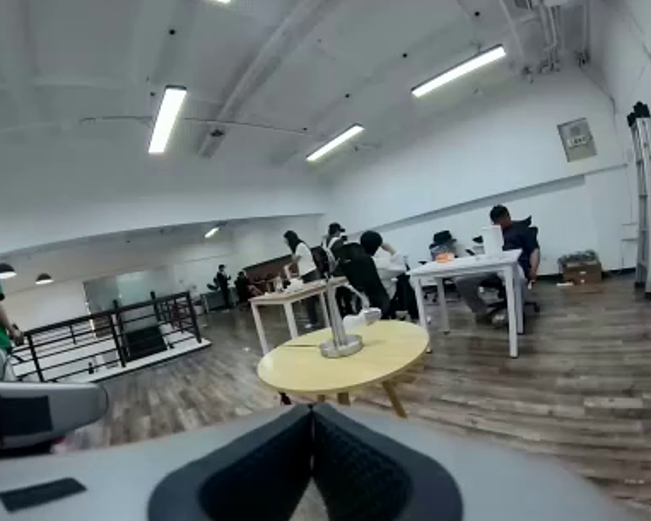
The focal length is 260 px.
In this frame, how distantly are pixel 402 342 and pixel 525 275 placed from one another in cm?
240.7

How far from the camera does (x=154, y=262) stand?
16.752 feet

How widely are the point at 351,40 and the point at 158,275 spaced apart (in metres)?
5.675

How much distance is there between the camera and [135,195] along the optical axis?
11.555ft

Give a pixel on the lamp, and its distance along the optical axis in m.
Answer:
(340, 337), 0.839 m

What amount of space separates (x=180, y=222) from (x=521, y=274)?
4.776 m

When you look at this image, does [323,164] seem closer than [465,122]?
No

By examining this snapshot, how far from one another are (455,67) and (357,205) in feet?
11.472

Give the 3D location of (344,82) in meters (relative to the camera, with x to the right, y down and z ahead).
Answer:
(0.297, -2.603, 3.400)

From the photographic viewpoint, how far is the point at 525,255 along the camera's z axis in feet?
7.923

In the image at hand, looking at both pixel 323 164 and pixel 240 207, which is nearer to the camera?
pixel 240 207

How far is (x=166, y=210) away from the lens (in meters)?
3.865

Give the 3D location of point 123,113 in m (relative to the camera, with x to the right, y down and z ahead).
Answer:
(-2.732, -2.090, 2.729)

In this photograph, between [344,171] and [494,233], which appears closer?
[494,233]

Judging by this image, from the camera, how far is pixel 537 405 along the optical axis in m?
1.105

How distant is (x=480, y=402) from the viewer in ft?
4.331

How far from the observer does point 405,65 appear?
3105 mm

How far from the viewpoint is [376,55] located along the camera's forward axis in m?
2.897
